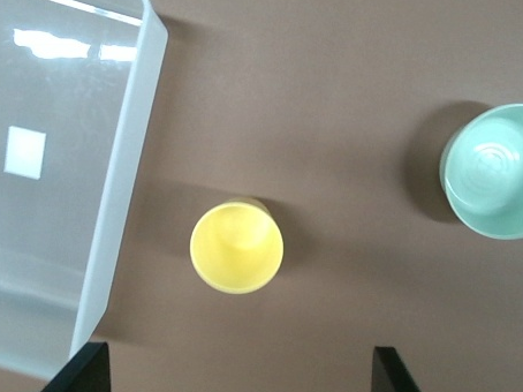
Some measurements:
How far are the tips of the gripper jaws from the small white label? Reply in plain English. Answer: Straight-line range from the fingertips to the small white label: 37.0 centimeters.
How far are the tips of the gripper jaws from the mint-green bowl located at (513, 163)? Reply in plain English. Answer: Straight-line range from the fingertips to the mint-green bowl: 37.7 centimeters.
How far are the tips of the gripper jaws from the yellow cup? Reply in plain English. Answer: Straight-line range from the fingertips to the yellow cup: 28.7 centimeters.
